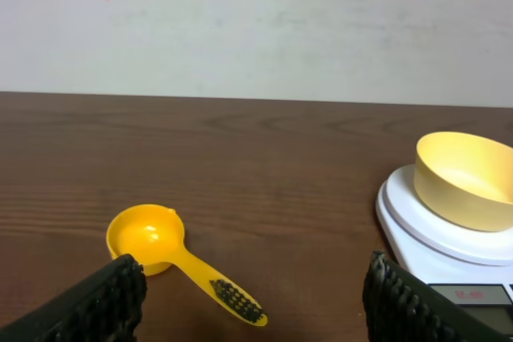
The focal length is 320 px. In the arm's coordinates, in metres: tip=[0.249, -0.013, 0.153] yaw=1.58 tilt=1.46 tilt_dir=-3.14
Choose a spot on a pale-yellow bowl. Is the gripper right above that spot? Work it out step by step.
Pale-yellow bowl: at (481, 178)
Going straight down, the gripper lands: below the image
Offset right in the image ≈ 0.248 m
Offset up in the image ≈ 0.220 m
Image right, in the arm's axes = (cos(yaw), sin(yaw)) = (cos(1.58), sin(1.58)) = (-0.009, 1.000)
Image up, in the arm's axes = (-sin(yaw), cos(yaw)) = (-1.000, -0.009)
Move = offset right × image right + offset up × image up = 0.248 × (-0.009, 1.000) + 0.220 × (-1.000, -0.009) = (-0.222, 0.246) m
Target = tip + move = (0.249, -0.013) + (-0.222, 0.246) = (0.027, 0.233) m
Length of the move = √((-0.222)² + 0.246²) = 0.331 m
Lined up (within 0.02 m)? 0.331 ≥ 0.02, so no
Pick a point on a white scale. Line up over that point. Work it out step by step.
White scale: at (454, 244)
Going straight down, the gripper lands: below the image
Offset right in the image ≈ 0.180 m
Offset up in the image ≈ 0.137 m
Image right, in the arm's axes = (cos(yaw), sin(yaw)) = (cos(1.58), sin(1.58)) = (-0.009, 1.000)
Image up, in the arm's axes = (-sin(yaw), cos(yaw)) = (-1.000, -0.009)
Move = offset right × image right + offset up × image up = 0.180 × (-0.009, 1.000) + 0.137 × (-1.000, -0.009) = (-0.139, 0.179) m
Target = tip + move = (0.249, -0.013) + (-0.139, 0.179) = (0.110, 0.166) m
Length of the move = √((-0.139)² + 0.179²) = 0.227 m
Already lined up (within 0.02 m)? 0.227 ≥ 0.02, so no
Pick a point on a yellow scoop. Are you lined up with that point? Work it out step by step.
Yellow scoop: at (176, 257)
Going straight down, the gripper lands: below the image
Offset right in the image ≈ -0.060 m
Offset up in the image ≈ 0.122 m
Image right, in the arm's axes = (cos(yaw), sin(yaw)) = (cos(1.58), sin(1.58)) = (-0.009, 1.000)
Image up, in the arm's axes = (-sin(yaw), cos(yaw)) = (-1.000, -0.009)
Move = offset right × image right + offset up × image up = -0.060 × (-0.009, 1.000) + 0.122 × (-1.000, -0.009) = (-0.121, -0.061) m
Target = tip + move = (0.249, -0.013) + (-0.121, -0.061) = (0.128, -0.074) m
Length of the move = √((-0.121)² + (-0.061)²) = 0.136 m
Lined up (within 0.02 m)? 0.136 ≥ 0.02, so no
